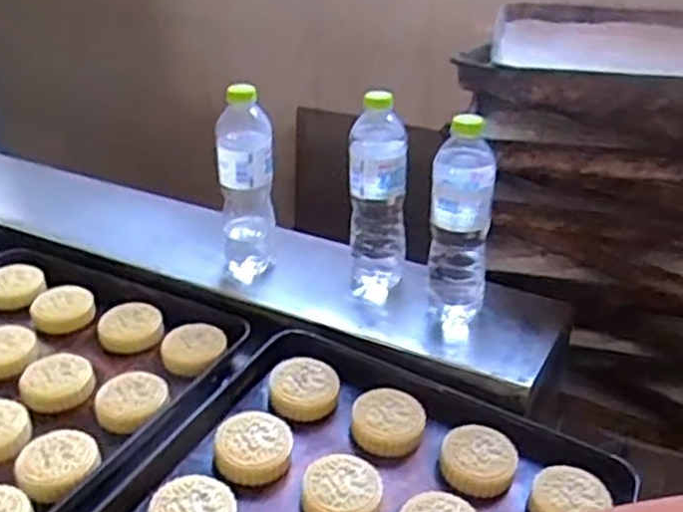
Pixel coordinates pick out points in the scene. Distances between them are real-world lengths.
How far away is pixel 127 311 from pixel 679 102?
667 mm

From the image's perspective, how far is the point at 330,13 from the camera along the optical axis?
1.66m

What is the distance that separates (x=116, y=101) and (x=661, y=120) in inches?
59.86

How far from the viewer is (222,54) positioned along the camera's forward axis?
1.93 meters

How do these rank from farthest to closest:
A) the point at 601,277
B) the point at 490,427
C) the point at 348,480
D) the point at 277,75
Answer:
the point at 277,75
the point at 601,277
the point at 490,427
the point at 348,480

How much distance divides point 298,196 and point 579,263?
2.805 feet

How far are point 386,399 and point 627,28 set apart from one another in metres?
0.72

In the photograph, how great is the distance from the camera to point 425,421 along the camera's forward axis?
2.478 ft

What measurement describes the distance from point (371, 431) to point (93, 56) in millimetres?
1566

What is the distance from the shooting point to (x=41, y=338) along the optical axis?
900 mm

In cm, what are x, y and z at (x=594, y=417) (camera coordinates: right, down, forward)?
(34.9, 22.3, 103.6)

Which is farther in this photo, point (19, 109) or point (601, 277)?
point (19, 109)

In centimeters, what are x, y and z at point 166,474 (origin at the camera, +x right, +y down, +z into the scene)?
(-16.0, 20.0, 69.5)

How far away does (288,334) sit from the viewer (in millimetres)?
831

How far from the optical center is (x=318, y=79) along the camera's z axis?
187.5 centimetres

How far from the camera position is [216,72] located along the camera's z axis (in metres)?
1.99

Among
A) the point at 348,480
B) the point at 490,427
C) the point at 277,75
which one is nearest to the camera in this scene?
the point at 348,480

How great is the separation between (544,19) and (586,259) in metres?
0.41

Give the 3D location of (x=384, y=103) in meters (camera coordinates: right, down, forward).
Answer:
(0.046, -0.163, 0.823)

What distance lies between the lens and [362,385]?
0.80 m

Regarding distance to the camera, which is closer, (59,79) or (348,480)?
(348,480)

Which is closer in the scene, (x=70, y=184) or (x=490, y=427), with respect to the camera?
(x=490, y=427)

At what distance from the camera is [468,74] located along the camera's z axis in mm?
1072
